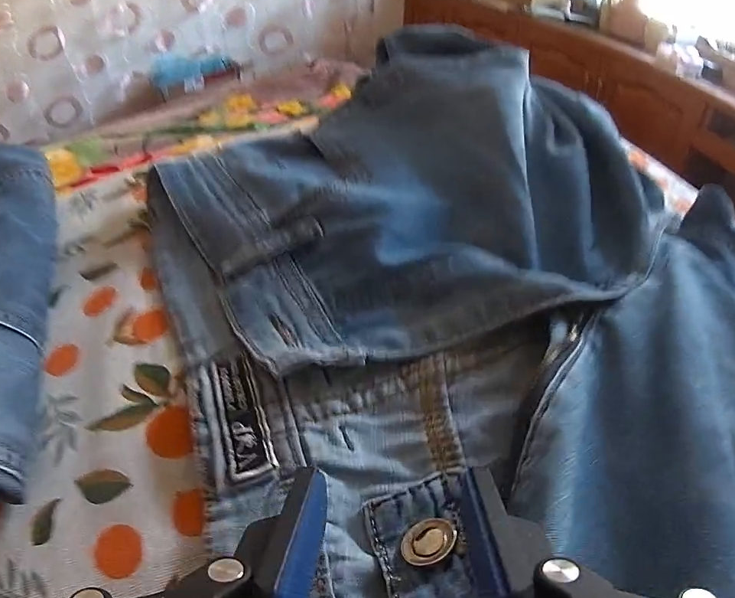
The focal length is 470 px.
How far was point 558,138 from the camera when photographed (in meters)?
0.29

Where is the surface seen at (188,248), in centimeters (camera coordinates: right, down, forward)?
(-9.3, -2.8, 23.4)

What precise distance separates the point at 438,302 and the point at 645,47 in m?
1.70

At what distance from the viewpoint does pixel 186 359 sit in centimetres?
18.8

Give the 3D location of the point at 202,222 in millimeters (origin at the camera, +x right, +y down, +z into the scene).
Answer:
(-88, -43, 239)

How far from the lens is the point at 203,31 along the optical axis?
1616 millimetres

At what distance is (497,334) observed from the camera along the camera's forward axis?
184 millimetres

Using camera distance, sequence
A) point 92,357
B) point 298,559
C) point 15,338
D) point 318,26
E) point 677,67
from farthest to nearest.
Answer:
point 318,26, point 677,67, point 92,357, point 15,338, point 298,559

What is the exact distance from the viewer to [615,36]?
1.36 m

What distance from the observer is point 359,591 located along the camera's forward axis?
0.12 metres

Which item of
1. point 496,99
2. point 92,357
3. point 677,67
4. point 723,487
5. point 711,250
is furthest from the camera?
point 677,67

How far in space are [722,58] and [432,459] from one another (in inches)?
68.21

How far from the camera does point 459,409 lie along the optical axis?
0.535 ft

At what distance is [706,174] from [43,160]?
1.49m

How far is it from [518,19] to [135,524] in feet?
5.96

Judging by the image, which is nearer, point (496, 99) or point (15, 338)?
point (15, 338)

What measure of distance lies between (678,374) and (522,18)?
1.70 metres

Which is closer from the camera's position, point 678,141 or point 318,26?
point 678,141

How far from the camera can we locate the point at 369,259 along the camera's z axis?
211mm

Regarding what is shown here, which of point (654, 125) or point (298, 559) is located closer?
point (298, 559)

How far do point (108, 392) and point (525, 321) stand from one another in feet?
0.58

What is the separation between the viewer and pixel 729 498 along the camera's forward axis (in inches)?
4.45

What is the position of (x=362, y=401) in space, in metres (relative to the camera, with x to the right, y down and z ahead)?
(-0.002, 0.036, 0.166)
